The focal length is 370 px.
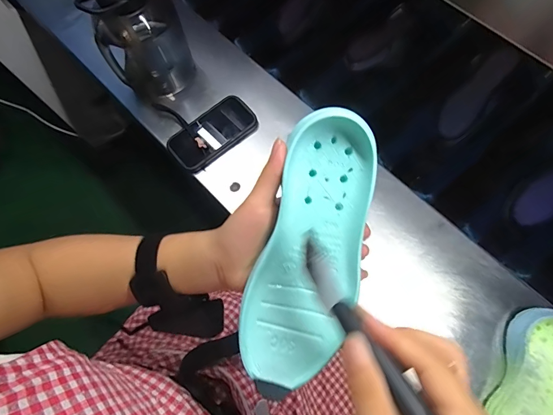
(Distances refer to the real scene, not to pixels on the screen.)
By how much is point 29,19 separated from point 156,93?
1.589ft

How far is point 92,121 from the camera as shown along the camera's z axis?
4.352 feet

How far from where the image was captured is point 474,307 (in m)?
0.543

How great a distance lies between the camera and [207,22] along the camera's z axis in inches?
30.81

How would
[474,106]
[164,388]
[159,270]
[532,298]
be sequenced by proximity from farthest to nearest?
1. [474,106]
2. [532,298]
3. [164,388]
4. [159,270]

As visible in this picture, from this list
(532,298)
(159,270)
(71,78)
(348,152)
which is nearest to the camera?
(348,152)

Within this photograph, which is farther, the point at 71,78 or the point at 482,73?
the point at 71,78

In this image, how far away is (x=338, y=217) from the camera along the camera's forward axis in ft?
0.923

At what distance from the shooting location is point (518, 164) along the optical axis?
30.11 inches

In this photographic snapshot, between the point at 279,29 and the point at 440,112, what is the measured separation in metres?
0.363

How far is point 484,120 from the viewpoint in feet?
2.210

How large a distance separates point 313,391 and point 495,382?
24.9cm

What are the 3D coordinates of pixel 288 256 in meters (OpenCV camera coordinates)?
(0.009, 0.039, 0.286)

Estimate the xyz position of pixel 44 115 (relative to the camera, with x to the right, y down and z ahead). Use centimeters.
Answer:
(-82.4, -32.8, 130.2)

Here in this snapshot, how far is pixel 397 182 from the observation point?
0.597 meters

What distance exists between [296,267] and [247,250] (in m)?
0.040

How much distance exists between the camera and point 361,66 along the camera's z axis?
665 mm

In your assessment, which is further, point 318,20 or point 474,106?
point 318,20

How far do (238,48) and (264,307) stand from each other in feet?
2.046

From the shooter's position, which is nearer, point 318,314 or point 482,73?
point 318,314

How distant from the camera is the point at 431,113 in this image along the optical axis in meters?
0.681

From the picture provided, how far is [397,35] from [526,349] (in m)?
0.557

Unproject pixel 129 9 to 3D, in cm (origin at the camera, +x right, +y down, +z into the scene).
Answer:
(-21.2, -28.6, 53.0)
